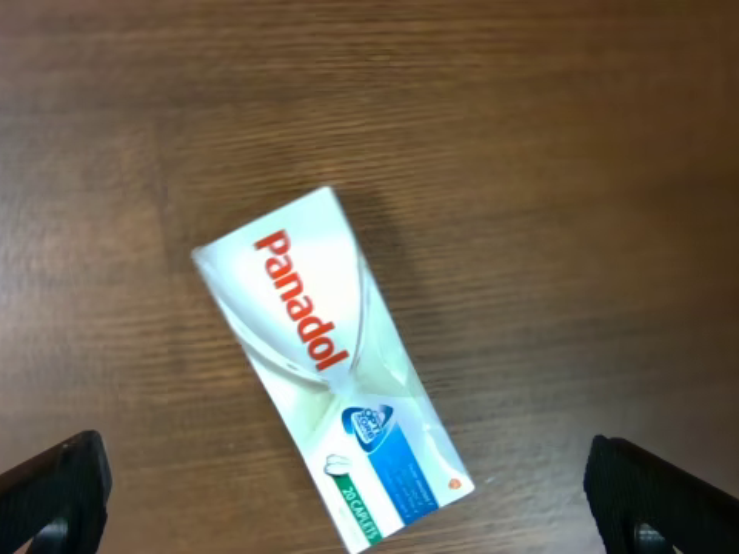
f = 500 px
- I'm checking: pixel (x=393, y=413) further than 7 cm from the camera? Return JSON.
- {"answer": true}
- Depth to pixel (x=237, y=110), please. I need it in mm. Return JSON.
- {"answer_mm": 181}
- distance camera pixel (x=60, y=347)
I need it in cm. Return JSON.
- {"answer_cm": 17.9}
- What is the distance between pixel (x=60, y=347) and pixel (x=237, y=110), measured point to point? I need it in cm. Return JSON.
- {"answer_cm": 10.8}
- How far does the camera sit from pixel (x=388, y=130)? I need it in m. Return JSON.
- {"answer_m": 0.189}
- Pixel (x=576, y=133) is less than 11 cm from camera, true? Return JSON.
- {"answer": false}
